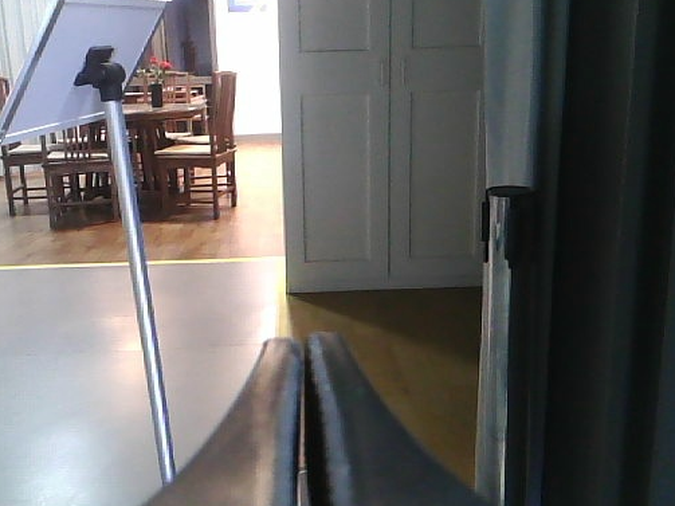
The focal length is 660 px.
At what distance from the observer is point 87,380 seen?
6.706 feet

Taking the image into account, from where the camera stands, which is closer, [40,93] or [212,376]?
[40,93]

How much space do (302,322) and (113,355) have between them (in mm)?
700

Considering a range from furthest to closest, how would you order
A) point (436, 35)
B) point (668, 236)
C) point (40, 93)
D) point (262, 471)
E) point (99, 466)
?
point (436, 35)
point (99, 466)
point (40, 93)
point (668, 236)
point (262, 471)

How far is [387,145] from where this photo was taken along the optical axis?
2788mm

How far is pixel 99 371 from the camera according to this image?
210.2 cm

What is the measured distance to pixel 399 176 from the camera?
111.63 inches

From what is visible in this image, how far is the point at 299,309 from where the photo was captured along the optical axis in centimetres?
265.5

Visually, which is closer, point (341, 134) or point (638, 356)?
point (638, 356)

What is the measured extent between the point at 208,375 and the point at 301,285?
92.1cm

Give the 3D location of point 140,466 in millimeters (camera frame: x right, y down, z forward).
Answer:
(-491, 530, 1664)

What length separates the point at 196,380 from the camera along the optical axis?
6.820 ft

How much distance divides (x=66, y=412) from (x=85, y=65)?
1.287 metres

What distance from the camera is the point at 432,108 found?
9.032ft

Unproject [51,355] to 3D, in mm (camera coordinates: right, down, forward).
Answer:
(-962, 343, 2210)

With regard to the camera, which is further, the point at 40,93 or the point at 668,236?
the point at 40,93

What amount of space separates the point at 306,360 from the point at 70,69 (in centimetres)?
86.7

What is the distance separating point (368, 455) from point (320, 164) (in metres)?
2.746

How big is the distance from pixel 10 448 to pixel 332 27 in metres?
1.874

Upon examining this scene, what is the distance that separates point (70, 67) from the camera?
2.798 feet

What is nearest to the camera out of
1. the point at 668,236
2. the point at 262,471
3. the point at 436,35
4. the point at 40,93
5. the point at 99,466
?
the point at 262,471

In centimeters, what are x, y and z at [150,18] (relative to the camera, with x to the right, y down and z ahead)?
(-29.0, -36.6, 99.9)

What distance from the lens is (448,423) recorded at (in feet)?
6.475
